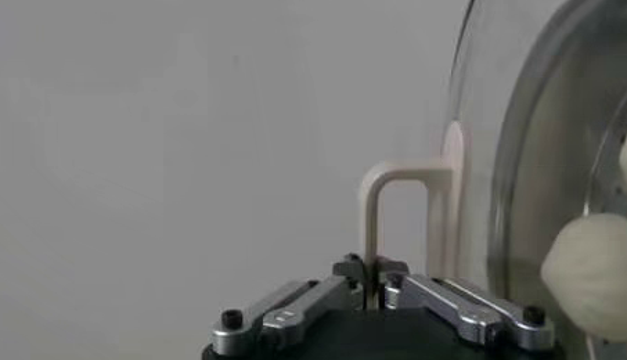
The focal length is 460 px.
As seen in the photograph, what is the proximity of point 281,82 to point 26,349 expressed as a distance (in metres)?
0.423

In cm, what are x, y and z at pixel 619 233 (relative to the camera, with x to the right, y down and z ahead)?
(18.3, 3.2, 26.0)

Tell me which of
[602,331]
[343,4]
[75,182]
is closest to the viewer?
[602,331]

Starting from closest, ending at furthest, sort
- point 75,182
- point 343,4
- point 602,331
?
point 602,331 < point 343,4 < point 75,182

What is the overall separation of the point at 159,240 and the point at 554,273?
0.408 meters

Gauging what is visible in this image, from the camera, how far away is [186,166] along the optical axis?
1.702 ft

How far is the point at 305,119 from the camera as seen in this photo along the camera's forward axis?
50.4cm

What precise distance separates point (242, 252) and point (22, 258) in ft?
0.839

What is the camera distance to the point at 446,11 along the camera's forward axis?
48.9cm

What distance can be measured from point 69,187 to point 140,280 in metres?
0.133

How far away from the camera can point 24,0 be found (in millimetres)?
529

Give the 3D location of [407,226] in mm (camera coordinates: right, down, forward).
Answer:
(106, 52, 507)

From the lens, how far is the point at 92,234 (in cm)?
53.6

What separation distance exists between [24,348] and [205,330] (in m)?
0.213

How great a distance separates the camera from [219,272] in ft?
1.710

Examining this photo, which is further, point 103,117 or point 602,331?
point 103,117

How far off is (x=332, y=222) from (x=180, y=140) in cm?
19.3

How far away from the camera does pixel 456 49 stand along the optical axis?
49.1cm

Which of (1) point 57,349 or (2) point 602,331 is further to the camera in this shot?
(1) point 57,349

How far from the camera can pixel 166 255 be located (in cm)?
52.8

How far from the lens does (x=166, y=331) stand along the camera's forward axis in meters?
0.534

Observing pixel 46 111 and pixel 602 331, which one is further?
pixel 46 111

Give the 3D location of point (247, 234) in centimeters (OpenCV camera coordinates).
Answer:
(-7.3, 6.0, 51.6)
